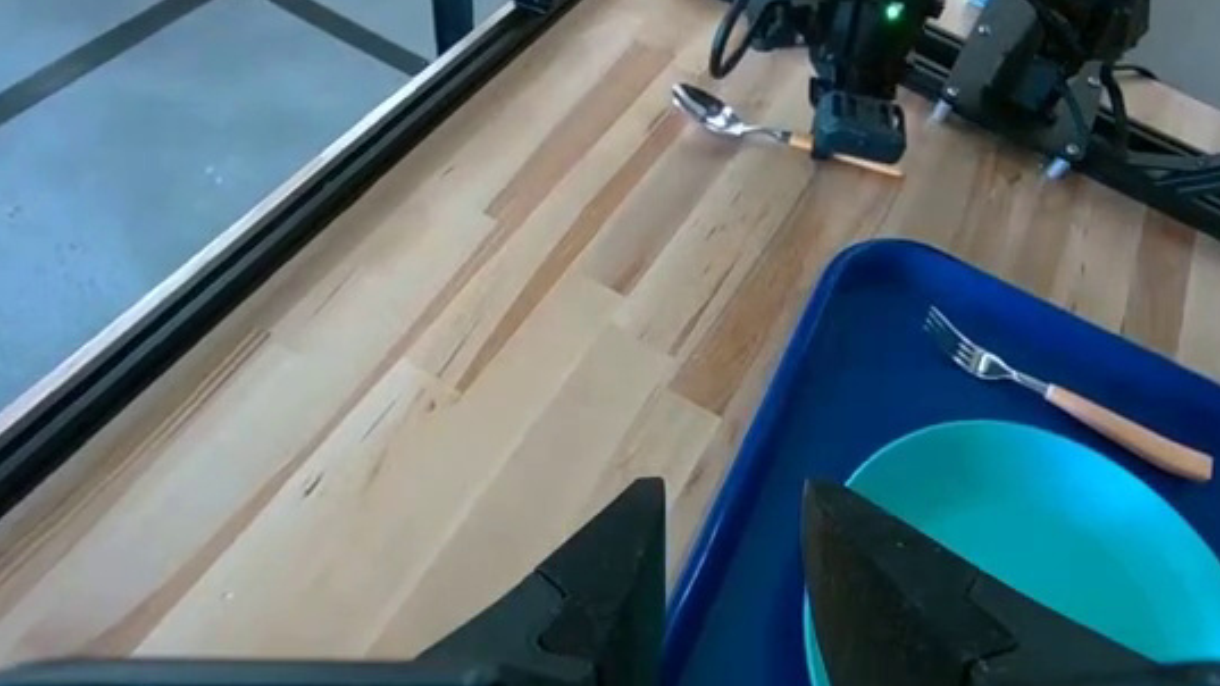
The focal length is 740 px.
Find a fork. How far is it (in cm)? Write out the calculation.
Location: (1166, 455)
Edge pixels: (925, 326), (1207, 478)
Apparent span = √((1207 - 925)² + (478 - 326)²) = 320 px
Real span ≈ 20.3 cm
Depth = focal length × real span / apparent span = 740 × 20.3 / 320 = 46.9 cm
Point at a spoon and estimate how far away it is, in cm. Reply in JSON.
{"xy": [712, 114], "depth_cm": 56.2}
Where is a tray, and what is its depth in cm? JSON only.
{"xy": [868, 387], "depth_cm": 47.4}
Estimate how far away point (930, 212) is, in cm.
56.6
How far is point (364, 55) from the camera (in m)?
1.818
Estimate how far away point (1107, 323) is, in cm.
54.1
